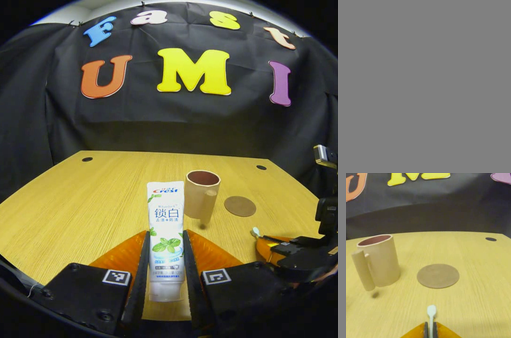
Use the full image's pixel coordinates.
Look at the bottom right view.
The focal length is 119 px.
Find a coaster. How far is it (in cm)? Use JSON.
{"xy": [437, 275], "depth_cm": 26.6}
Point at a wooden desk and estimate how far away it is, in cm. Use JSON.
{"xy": [508, 290], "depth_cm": 20.4}
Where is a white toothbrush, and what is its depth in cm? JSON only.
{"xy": [430, 313], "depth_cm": 16.4}
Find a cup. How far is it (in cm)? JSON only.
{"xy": [378, 260], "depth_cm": 20.0}
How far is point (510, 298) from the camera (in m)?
0.18
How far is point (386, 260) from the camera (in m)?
0.21
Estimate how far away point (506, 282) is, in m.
0.23
